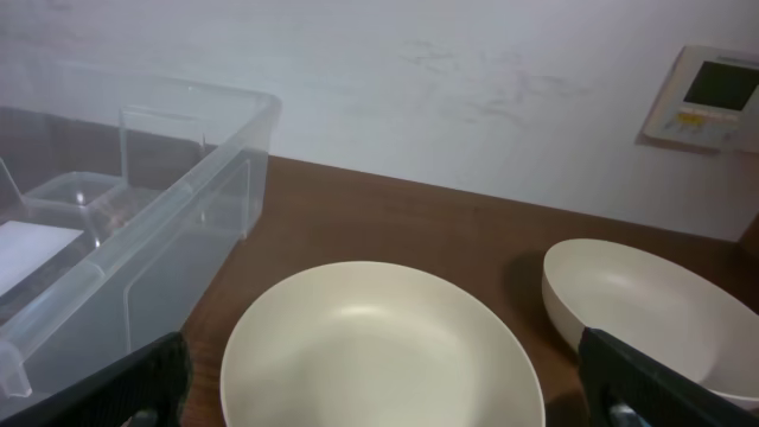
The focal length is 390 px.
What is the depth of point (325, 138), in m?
0.614
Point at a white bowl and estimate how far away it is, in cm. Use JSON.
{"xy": [368, 348], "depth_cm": 30.7}
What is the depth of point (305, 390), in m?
0.273
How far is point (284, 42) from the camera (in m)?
0.555
